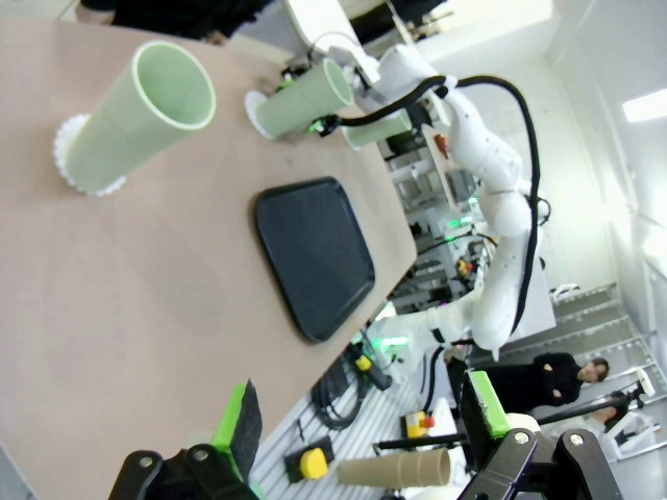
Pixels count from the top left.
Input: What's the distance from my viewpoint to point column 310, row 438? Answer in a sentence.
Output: Point column 310, row 438 appears at a camera distance of 74.3 cm.
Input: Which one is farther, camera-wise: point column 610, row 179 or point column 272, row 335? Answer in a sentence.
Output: Of point column 610, row 179 and point column 272, row 335, the camera is farther from point column 610, row 179.
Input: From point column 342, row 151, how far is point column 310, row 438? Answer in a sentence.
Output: A string stretched from point column 342, row 151 to point column 310, row 438 would measure 67.5 cm.
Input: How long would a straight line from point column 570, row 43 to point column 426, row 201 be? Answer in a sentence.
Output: A straight line from point column 570, row 43 to point column 426, row 201 would be 284.6 cm long.
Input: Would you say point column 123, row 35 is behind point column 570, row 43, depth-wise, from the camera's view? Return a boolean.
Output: False
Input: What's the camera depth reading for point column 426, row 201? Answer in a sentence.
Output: Point column 426, row 201 lies at roughly 278.3 cm from the camera.
